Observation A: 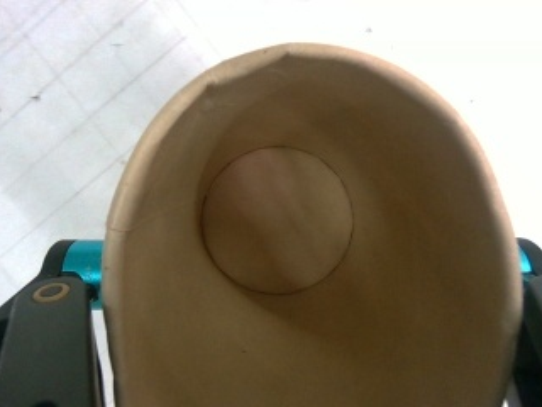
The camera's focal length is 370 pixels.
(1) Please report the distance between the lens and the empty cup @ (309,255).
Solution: 117 millimetres
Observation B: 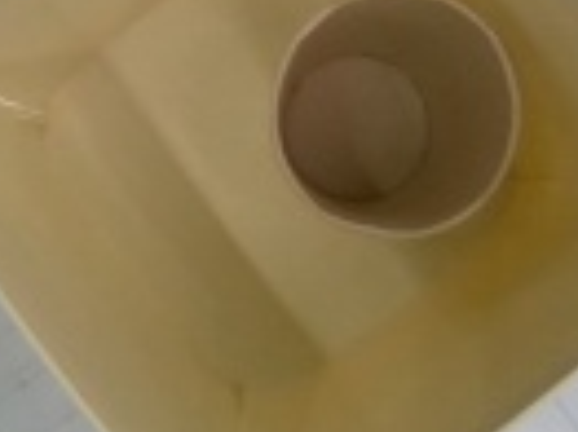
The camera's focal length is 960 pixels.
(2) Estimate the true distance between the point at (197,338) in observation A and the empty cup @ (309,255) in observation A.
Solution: 48 millimetres
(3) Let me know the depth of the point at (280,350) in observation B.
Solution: 358 millimetres
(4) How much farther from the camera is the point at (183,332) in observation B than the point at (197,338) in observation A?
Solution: 273 millimetres
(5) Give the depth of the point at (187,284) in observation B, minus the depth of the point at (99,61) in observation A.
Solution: 223 millimetres
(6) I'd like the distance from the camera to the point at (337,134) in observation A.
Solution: 86 millimetres
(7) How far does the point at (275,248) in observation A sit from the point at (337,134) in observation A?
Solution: 45 millimetres
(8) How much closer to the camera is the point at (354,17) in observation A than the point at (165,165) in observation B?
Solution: 220 millimetres
